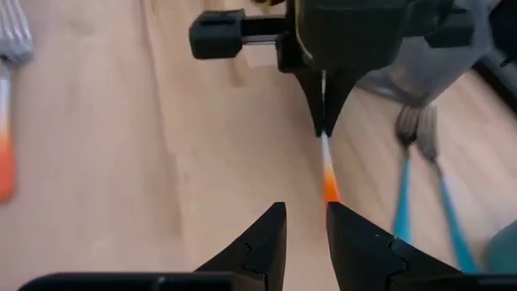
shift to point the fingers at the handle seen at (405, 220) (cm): right: 9.1 and down: 7.3
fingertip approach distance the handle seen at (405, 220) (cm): 11.2
